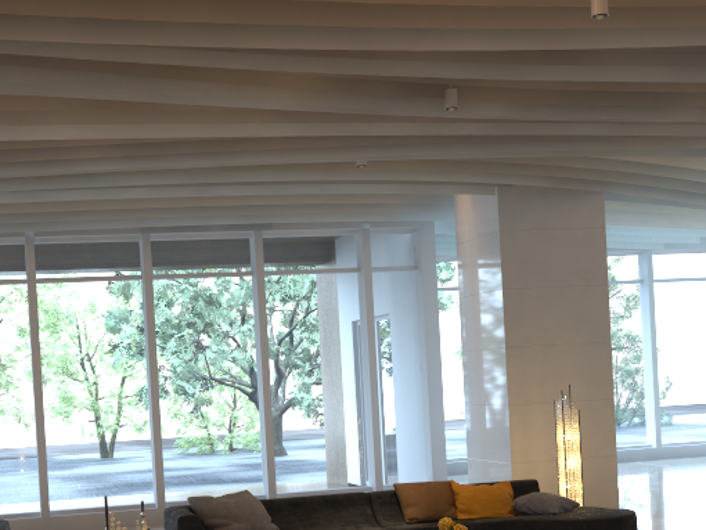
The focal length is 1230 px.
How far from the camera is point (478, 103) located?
9235mm

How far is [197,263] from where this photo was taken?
15098 millimetres

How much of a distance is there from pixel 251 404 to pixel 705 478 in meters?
6.49

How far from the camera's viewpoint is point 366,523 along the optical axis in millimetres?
10758

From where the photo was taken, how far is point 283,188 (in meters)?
12.4

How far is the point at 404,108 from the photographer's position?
29.3ft

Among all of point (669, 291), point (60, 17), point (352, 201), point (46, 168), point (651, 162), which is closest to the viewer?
point (60, 17)

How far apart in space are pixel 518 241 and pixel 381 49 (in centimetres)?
647

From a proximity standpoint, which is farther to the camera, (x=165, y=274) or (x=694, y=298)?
(x=694, y=298)

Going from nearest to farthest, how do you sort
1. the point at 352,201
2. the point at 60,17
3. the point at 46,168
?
the point at 60,17
the point at 46,168
the point at 352,201

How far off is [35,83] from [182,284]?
770cm

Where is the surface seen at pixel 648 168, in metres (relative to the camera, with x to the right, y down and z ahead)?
(3.19, -1.03, 13.77)

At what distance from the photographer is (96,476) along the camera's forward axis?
14.5m

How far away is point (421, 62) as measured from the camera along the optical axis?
7960 millimetres

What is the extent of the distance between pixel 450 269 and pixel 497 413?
6.90 metres

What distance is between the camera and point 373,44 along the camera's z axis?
7.24 meters

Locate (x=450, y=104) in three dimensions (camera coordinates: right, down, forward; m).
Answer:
(0.68, -1.12, 8.94)

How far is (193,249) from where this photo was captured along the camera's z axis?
49.6 ft

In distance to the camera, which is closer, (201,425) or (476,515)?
(476,515)

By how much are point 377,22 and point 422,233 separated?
8752mm

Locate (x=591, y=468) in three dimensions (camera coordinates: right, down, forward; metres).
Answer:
(2.60, 2.22, 13.41)

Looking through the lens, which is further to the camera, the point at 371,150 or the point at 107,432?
the point at 107,432

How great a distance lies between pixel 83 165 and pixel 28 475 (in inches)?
211
